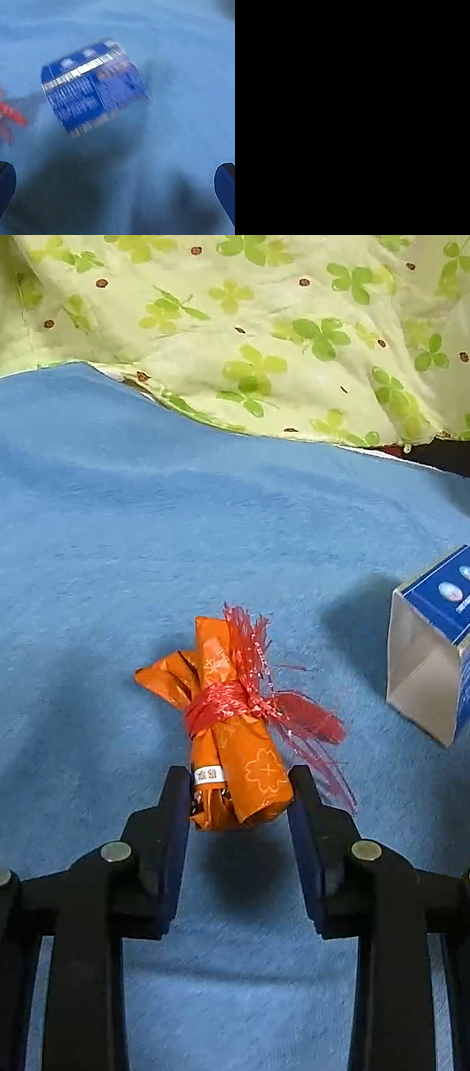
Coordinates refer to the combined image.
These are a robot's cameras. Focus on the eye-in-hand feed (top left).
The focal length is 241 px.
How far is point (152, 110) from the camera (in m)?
0.234
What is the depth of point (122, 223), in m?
0.152
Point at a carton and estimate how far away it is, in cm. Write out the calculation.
Pixel: (93, 87)
Edges: (50, 106), (131, 62)
Size in the image = sqrt((131 - 50)^2 + (106 - 62)^2) = 92 px
Real size: about 8.5 cm
Distance from the camera = focal length * real size / size in the image = 241 * 8.5 / 92 = 22.3 cm
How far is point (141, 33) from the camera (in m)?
0.349
